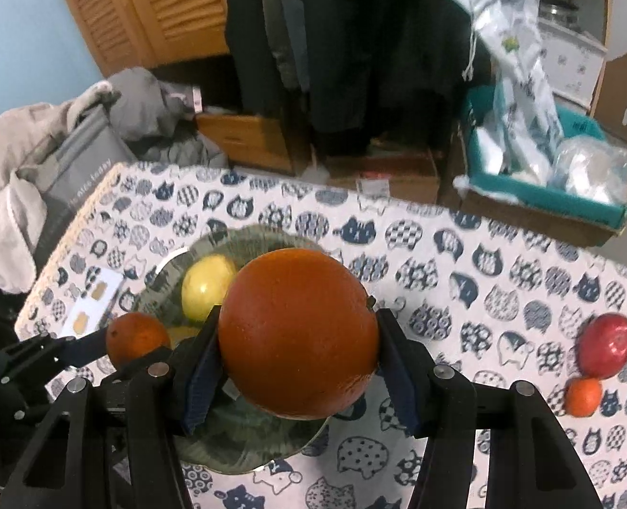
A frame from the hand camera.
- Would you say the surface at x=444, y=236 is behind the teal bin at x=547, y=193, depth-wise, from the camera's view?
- No.
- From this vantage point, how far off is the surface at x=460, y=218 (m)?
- 0.294 m.
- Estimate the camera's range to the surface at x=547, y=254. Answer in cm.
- 25.4 cm.
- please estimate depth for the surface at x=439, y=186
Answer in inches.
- 24.5 in.
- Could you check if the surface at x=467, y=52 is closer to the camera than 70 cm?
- Yes.
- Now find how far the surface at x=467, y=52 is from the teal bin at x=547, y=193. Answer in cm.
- 25.8 cm.
